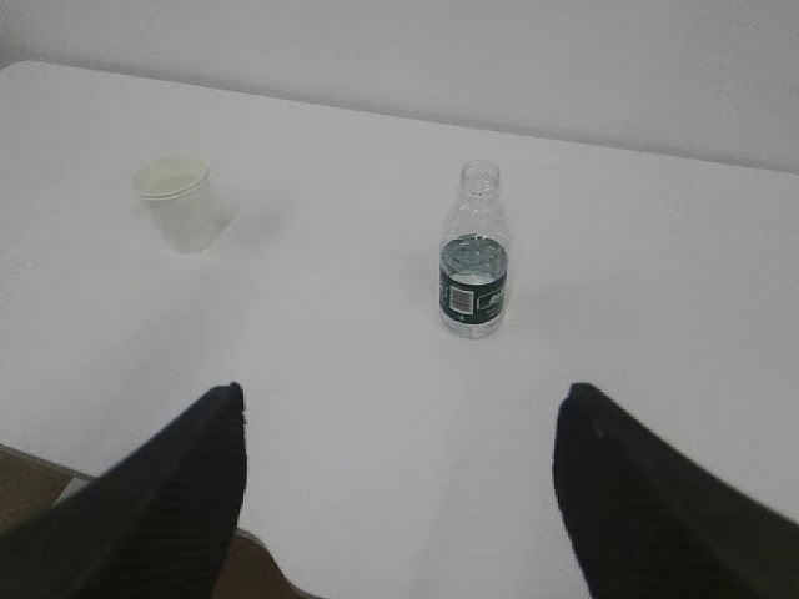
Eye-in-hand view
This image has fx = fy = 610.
What side-to-side motion aligns the claw with the bottle @ (476, 252)? Reply in plain English.
Answer:
About 71 mm to the right.
How far is the bottle @ (476, 252) beyond where the jaws currently end, along the gripper axis? Reply in plain English.
Answer:
359 mm from the fingertips.
